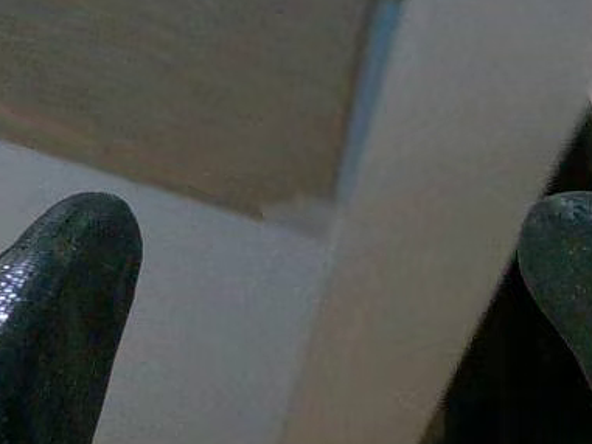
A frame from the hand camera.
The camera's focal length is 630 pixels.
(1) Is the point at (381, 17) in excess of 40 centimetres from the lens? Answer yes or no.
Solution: no
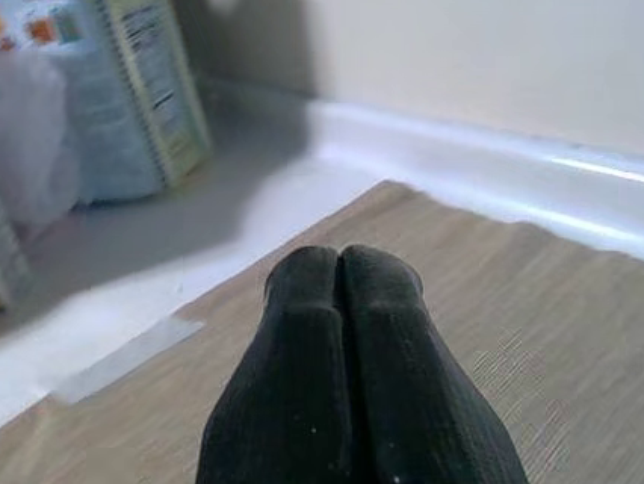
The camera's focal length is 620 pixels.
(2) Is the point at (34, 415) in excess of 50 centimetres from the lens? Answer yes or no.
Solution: no
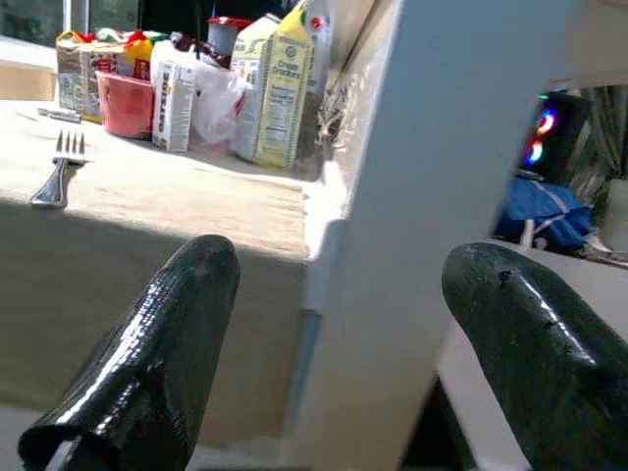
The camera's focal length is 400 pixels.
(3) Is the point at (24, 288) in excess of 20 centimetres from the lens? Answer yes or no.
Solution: yes
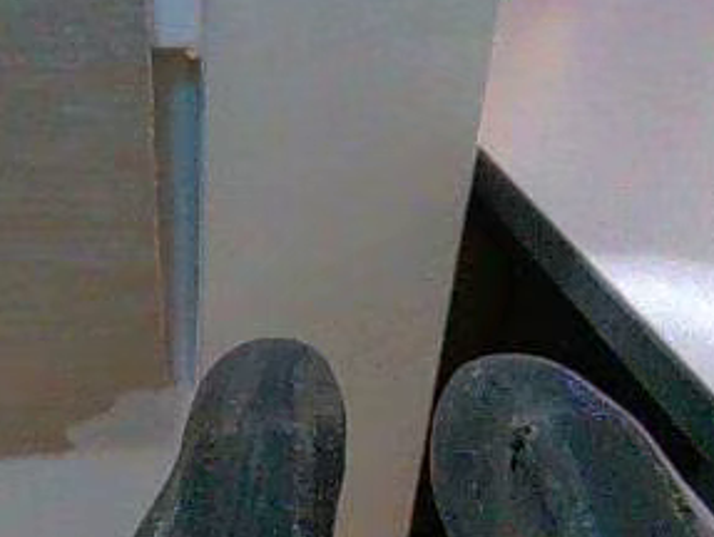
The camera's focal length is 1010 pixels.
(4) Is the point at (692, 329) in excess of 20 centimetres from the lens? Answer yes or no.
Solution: yes
